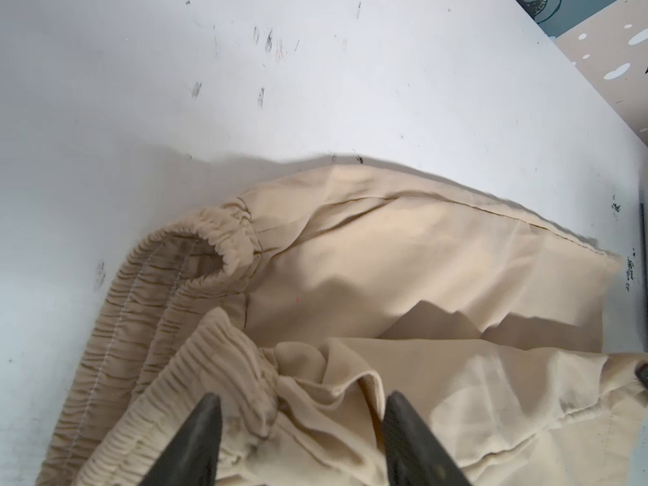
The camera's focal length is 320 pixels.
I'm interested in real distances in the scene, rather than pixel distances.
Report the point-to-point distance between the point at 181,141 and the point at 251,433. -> About 13.9 cm
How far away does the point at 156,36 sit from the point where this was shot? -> About 16.7 cm
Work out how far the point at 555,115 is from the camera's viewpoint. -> About 40.9 cm
